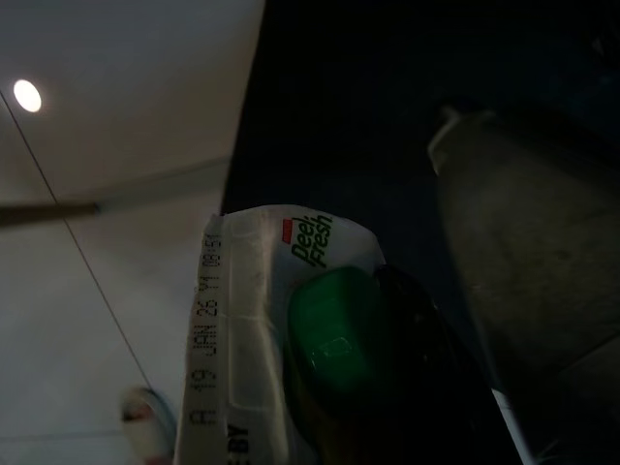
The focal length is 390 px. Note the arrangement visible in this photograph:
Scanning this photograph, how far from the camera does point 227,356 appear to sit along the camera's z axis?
0.068 m

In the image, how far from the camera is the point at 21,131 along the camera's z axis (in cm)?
70.3

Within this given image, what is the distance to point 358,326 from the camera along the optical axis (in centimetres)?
6.9

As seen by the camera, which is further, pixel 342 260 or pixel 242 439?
pixel 342 260

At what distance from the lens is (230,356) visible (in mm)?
68

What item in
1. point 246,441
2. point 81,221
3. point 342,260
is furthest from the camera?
point 81,221

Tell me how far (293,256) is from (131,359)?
2.881 ft

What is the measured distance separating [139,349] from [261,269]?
2.788ft

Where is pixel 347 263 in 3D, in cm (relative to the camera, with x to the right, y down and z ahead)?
(0.8, 0.6, 8.6)

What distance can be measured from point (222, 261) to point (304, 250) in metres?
0.017

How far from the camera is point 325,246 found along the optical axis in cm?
8.7

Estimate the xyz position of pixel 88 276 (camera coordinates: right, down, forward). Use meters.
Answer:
(-0.451, 0.076, 0.795)

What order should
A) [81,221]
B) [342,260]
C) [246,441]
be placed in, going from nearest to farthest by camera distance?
[246,441] < [342,260] < [81,221]

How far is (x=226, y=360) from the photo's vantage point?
6.8 centimetres

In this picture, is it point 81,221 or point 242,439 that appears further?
point 81,221

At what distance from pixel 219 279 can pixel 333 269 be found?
0.023m

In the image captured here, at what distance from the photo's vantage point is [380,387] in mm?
66

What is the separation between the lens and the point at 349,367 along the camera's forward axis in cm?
6.6

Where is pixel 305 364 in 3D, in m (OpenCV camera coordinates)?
(-0.001, 0.022, 0.069)

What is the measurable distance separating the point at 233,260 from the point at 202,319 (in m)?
0.014

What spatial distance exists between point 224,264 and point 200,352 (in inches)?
0.74

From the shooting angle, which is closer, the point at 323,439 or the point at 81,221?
the point at 323,439

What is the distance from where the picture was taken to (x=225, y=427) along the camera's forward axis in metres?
0.062
